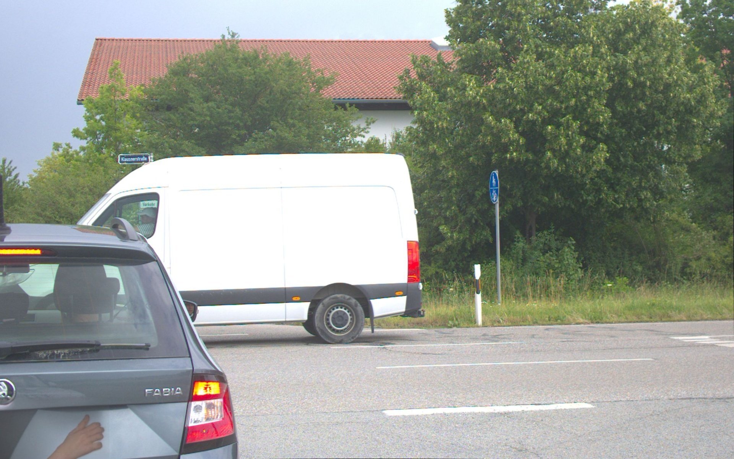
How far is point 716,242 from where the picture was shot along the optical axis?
1337 inches

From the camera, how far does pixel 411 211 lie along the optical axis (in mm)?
18048

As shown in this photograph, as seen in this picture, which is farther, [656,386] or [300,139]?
[300,139]

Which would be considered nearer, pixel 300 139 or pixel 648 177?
pixel 648 177

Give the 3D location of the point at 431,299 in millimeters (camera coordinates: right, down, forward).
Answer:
(913, 1014, 17930)

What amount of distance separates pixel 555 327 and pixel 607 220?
1142 cm

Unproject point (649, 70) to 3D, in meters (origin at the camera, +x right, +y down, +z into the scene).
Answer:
(6.43, -3.44, 29.52)

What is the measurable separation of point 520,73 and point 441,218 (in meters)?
14.7

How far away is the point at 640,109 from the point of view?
97.0 feet

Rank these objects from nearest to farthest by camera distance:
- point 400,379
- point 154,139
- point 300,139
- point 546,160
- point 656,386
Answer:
point 656,386 → point 400,379 → point 546,160 → point 300,139 → point 154,139

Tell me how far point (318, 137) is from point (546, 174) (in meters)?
9.77

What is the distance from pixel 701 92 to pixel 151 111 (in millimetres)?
15091

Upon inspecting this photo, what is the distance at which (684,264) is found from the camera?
109 ft

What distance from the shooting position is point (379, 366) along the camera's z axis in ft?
47.5

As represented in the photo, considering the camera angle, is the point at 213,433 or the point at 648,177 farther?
the point at 648,177

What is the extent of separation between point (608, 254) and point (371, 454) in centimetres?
2615

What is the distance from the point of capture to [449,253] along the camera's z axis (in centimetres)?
1803

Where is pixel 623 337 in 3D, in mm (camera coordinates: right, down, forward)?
(3679, 1591, 18594)

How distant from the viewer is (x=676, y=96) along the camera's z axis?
29850mm

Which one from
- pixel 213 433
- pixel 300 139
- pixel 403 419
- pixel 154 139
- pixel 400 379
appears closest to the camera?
pixel 213 433

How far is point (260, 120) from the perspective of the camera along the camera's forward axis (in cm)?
3603

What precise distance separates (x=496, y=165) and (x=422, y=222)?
468 inches

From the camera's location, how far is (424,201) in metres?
18.1
